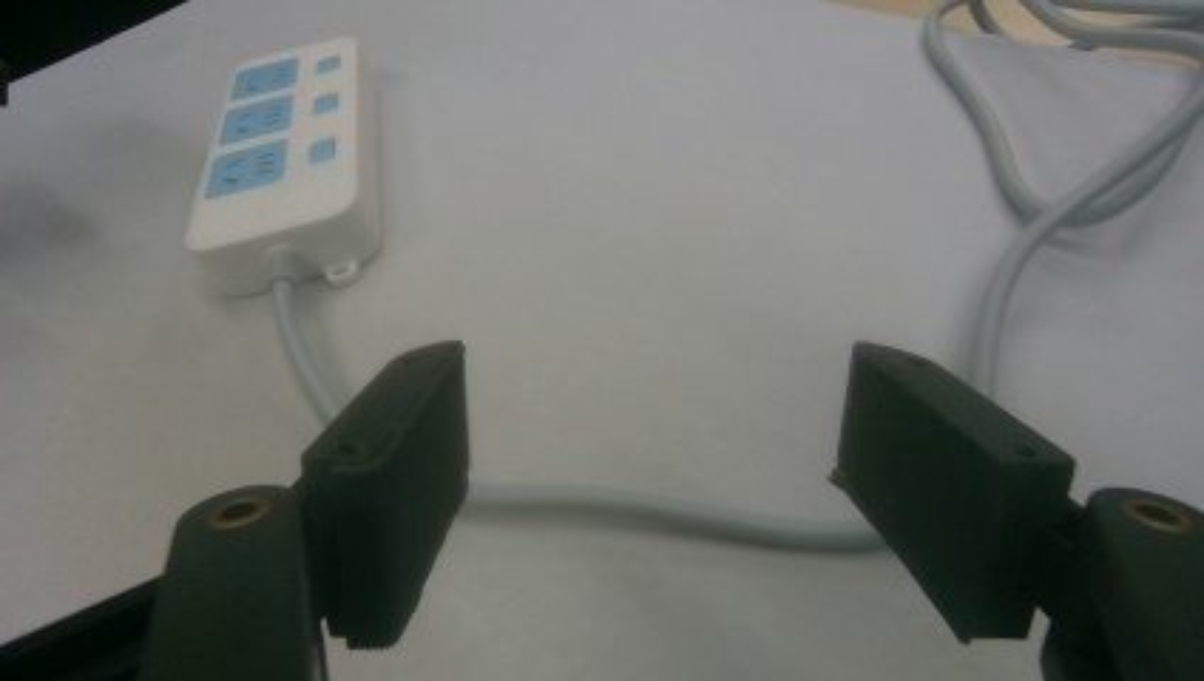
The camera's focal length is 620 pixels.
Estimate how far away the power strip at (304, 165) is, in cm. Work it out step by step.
Physical size ≈ 7.5 cm
Endpoints: (204, 171), (377, 161)
Size in pixels = sqrt((377 - 204)^2 + (171 - 161)^2) = 173 px
Distance from the camera = focal length * physical size / size in pixels = 620 * 7.5 / 173 = 26.9 cm
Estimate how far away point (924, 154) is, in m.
0.267
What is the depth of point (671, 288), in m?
0.236
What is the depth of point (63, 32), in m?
0.489
